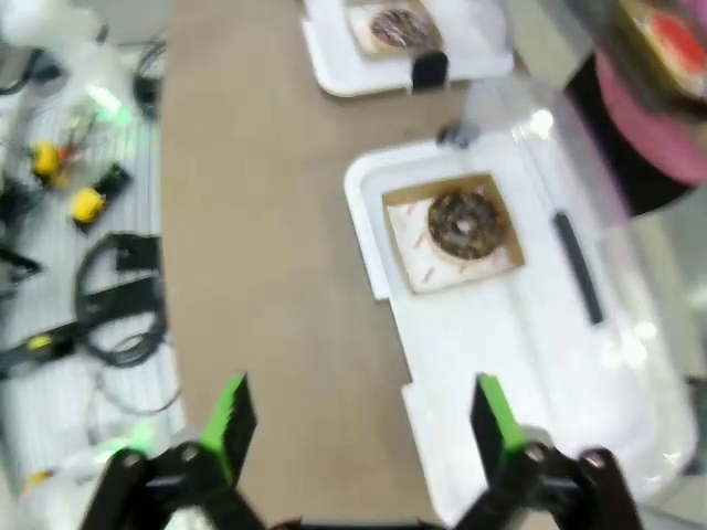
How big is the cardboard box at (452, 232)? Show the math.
True size: about 12.5 cm
Opposite edges: (440, 181), (465, 282)
Apparent size = sqrt((465 - 440)^2 + (282 - 181)^2) = 104 px
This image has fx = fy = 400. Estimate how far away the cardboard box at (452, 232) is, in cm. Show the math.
Distance = focal length * true size / apparent size = 400 * 12.5 / 104 = 48.1 cm
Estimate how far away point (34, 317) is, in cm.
61.1
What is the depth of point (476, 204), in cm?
45.7
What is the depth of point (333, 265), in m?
0.474
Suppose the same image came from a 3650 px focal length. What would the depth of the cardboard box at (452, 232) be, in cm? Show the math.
Distance = focal length * true size / apparent size = 3650 * 12.5 / 104 = 438.7 cm
